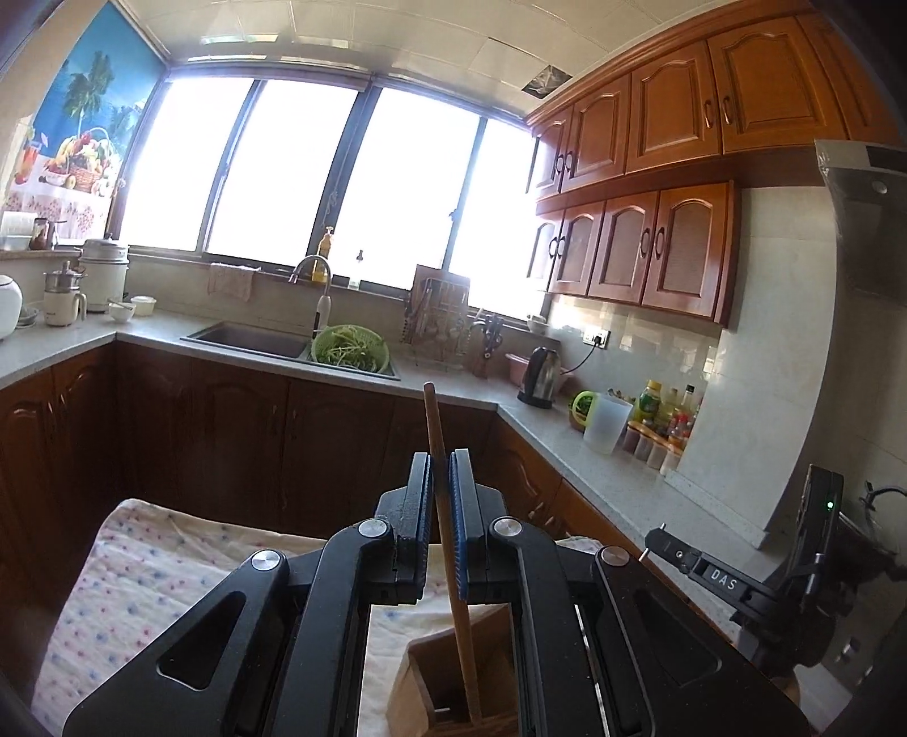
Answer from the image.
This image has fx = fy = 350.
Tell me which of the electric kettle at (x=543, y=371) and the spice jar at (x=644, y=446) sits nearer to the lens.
The spice jar.
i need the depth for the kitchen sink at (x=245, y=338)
1317 mm.
